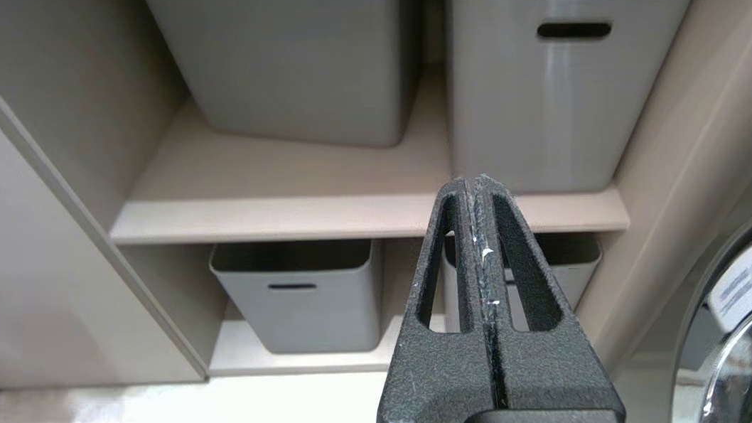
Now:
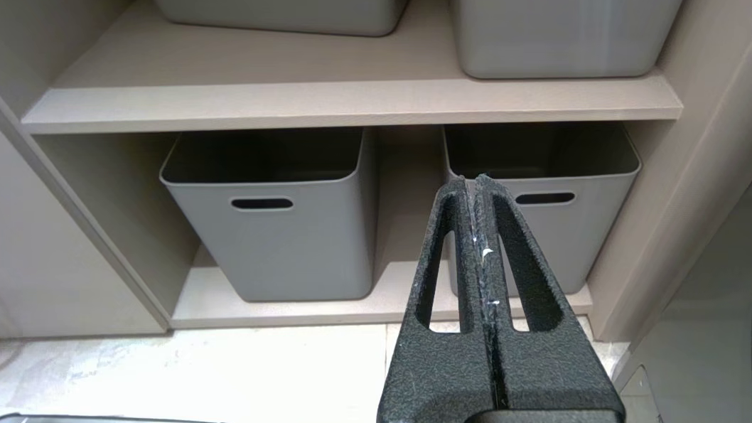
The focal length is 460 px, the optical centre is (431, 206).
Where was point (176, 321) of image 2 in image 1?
[212, 370]
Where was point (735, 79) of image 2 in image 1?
[662, 215]
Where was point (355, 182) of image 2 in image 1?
[367, 270]
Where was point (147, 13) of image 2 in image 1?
[193, 120]
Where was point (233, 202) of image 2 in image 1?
[269, 286]
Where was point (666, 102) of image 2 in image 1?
[617, 216]
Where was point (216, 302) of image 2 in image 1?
[246, 355]
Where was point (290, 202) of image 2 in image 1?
[315, 285]
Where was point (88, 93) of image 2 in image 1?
[156, 207]
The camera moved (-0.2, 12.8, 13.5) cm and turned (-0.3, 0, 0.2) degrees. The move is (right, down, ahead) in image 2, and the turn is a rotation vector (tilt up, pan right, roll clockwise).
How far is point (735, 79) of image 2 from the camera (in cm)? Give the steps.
Same point in image 1: (662, 215)
Lens distortion: small
Without the rotation = (662, 215) rotated by (0.3, 0, -0.2) degrees = (662, 212)
Disparity in y = 212 - 79 = 133 px
Pixels from centre = 212 - 206 = 6 px
Depth = (focal length · move down - pixels from centre · move ahead) / disparity = (460 · 12.8 - 6 · 13.5) / 133 = (5888 - 81) / 133 = 5807 / 133 = 43.7 cm
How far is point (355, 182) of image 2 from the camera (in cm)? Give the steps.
Same point in image 1: (367, 270)
Lens distortion: small
Without the rotation = (367, 270) rotated by (0.3, 0, -0.2) degrees = (367, 268)
Disparity in y = 268 - 182 = 86 px
Pixels from centre = 268 - 206 = 62 px
Depth = (focal length · move down - pixels from centre · move ahead) / disparity = (460 · 12.8 - 62 · 13.5) / 86 = (5888 - 837) / 86 = 5051 / 86 = 58.7 cm
